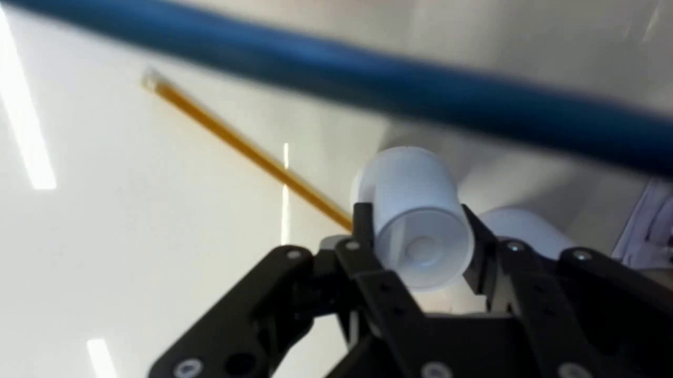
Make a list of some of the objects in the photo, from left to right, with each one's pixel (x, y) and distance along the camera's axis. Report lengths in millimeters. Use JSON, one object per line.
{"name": "yellow pencil", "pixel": [153, 81], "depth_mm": 165}
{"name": "white rounded object", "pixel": [525, 226], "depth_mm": 212}

